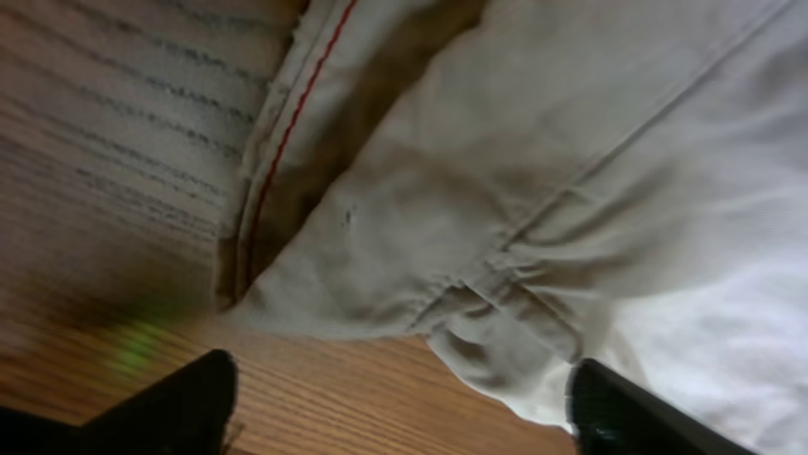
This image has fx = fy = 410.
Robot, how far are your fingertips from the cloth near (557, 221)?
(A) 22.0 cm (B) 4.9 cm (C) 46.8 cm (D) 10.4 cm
(B)
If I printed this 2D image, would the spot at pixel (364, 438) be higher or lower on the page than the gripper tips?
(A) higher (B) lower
(B)
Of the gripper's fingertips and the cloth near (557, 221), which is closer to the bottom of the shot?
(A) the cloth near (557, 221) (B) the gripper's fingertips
(B)
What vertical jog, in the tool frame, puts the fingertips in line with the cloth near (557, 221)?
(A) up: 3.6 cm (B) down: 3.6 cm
(A)
